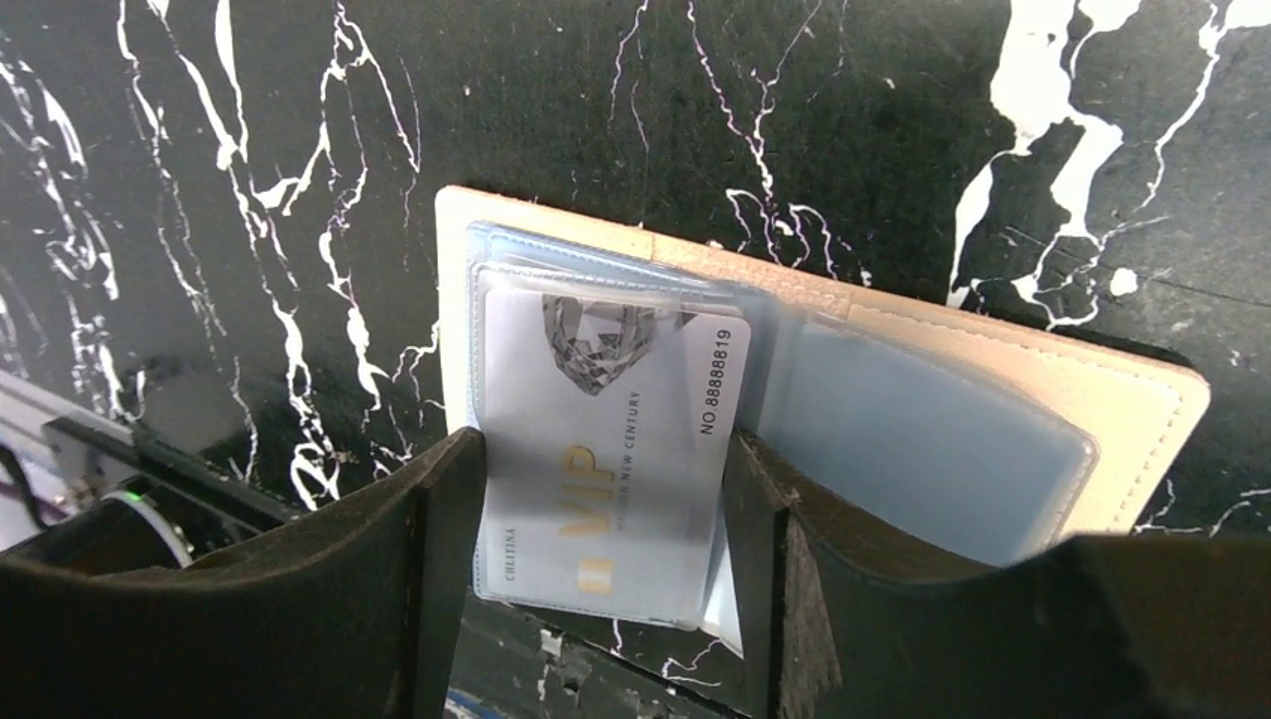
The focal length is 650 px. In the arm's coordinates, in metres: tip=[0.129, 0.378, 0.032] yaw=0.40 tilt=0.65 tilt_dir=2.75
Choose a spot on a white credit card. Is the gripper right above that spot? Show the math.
White credit card: at (606, 375)
Spot straight below the gripper: (602, 443)
Offset right in the image ≈ 0.004 m
Offset up in the image ≈ 0.020 m
Image right, in the arm's axes = (cos(yaw), sin(yaw)) = (cos(0.40), sin(0.40)) = (0.921, 0.389)
Image up, in the arm's axes = (-sin(yaw), cos(yaw)) = (-0.389, 0.921)
Move = offset right × image right + offset up × image up = 0.004 × (0.921, 0.389) + 0.020 × (-0.389, 0.921) = (-0.004, 0.020) m
Goal = tip + move = (0.129, 0.378) + (-0.004, 0.020) = (0.125, 0.398) m
Length of the move = √((-0.004)² + 0.020²) = 0.02040 m
Lined up (within 0.02 m)? 0.02040 ≥ 0.02, so no
